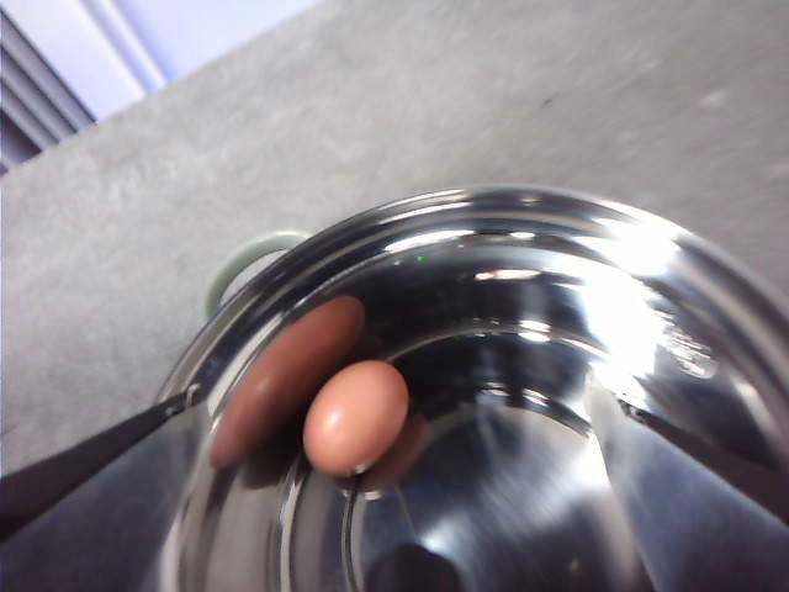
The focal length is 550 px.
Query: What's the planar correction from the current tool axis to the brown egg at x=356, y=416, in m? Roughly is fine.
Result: 0.02 meters to the left, 0.06 meters down
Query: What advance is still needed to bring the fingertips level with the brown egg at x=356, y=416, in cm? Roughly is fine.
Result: roughly 8 centimeters
